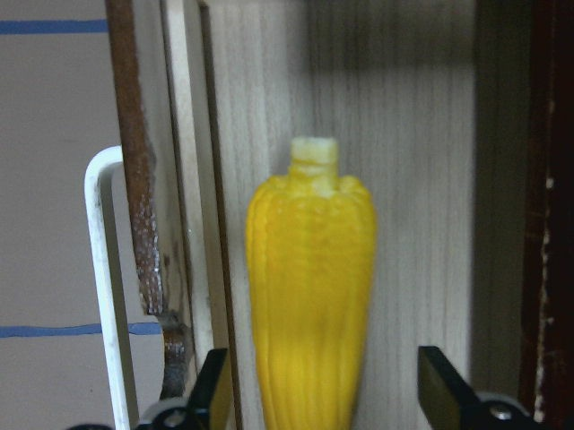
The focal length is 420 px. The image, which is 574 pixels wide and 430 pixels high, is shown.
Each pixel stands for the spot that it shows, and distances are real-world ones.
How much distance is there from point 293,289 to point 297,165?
5.6 cm

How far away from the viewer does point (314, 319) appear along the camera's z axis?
0.186 metres

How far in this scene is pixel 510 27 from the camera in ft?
0.675

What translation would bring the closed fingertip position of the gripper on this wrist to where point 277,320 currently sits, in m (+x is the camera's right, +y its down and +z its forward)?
(-0.018, -0.010, 0.029)

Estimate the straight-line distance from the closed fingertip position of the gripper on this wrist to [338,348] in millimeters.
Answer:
34

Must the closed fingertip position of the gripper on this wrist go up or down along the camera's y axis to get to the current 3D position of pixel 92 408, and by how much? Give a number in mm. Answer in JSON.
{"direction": "down", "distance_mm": 107}

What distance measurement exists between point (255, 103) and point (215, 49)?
3.2 centimetres

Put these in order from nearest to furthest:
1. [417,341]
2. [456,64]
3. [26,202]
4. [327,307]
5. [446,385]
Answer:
[446,385], [327,307], [456,64], [417,341], [26,202]

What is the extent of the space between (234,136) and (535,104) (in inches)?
5.26

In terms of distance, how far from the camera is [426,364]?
0.459 feet

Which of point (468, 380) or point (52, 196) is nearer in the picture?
point (468, 380)

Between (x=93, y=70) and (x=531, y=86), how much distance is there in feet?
0.991

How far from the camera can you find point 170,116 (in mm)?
170

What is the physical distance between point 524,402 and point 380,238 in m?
0.101

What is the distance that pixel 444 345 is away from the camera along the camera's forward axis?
0.763 ft

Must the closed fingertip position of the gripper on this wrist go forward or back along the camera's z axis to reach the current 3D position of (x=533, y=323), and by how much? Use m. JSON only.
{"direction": "back", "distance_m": 0.018}

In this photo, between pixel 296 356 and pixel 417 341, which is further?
pixel 417 341

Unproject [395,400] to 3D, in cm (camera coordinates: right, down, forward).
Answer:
(6.2, 10.7, 24.1)

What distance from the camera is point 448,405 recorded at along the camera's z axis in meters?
0.120

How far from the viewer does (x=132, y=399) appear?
207mm

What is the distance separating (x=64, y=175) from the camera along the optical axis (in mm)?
328

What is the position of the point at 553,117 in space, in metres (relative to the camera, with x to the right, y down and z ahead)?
(0.082, -0.031, 0.129)

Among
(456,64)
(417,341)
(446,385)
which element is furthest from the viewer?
(417,341)

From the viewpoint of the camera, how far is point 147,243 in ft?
0.502

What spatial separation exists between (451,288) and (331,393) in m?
0.088

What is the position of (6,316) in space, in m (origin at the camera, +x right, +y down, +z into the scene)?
(-0.233, 0.082, 0.341)
